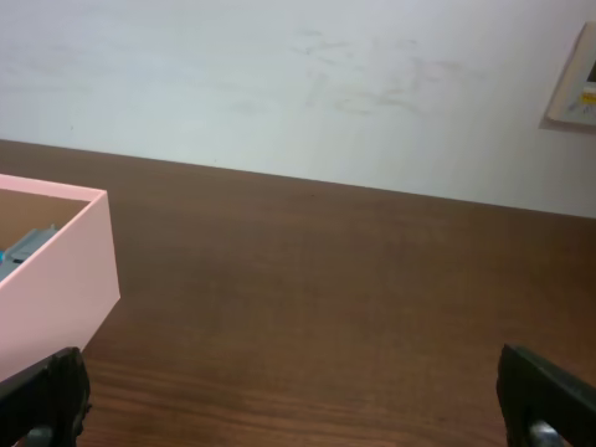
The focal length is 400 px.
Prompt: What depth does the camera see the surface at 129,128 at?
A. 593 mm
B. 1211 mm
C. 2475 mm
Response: A

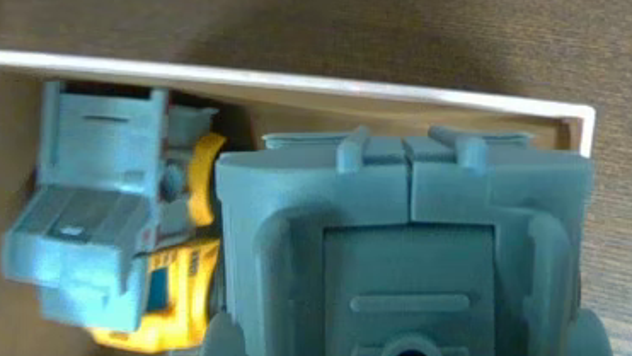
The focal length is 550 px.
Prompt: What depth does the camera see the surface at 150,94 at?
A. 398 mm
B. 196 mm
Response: B

